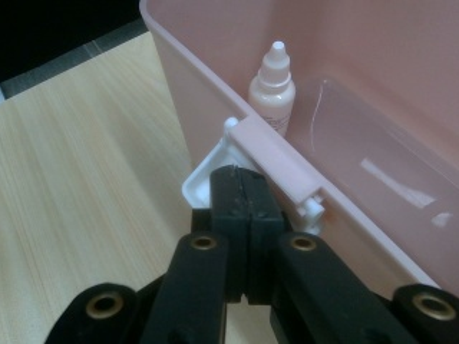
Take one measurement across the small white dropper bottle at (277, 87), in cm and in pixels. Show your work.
Actual size ≈ 2.8 cm
Edges: (251, 82), (294, 91)
Apparent size = sqrt((294 - 251)^2 + (91 - 82)^2) = 44 px
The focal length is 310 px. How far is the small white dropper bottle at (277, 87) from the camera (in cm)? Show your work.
Distance from the camera = focal length * actual size / apparent size = 310 * 2.8 / 44 = 19.7 cm
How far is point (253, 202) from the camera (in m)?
0.08
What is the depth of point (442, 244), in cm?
19.4
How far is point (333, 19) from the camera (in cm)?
22.7
